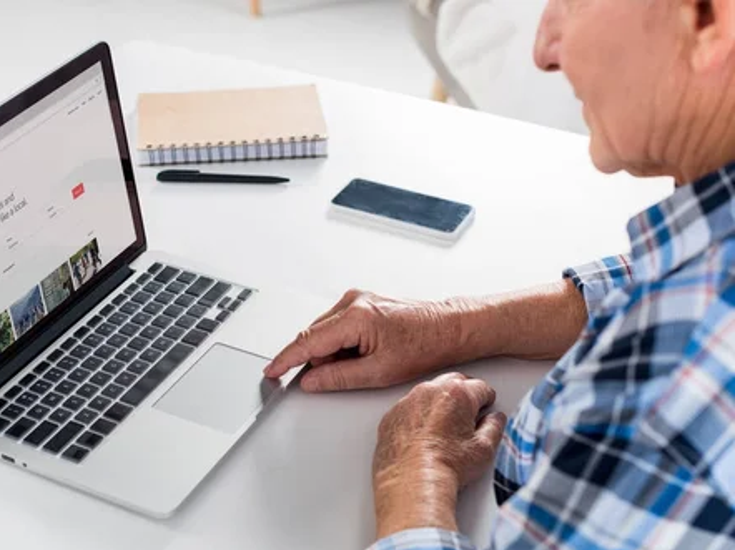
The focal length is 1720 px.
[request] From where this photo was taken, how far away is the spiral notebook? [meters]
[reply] 1.8m
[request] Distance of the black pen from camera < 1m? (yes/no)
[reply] no
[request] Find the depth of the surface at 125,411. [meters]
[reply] 1.4m
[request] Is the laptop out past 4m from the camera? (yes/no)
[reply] no
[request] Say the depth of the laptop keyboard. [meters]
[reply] 1.5m
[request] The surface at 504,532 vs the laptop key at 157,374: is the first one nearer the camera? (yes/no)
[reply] yes
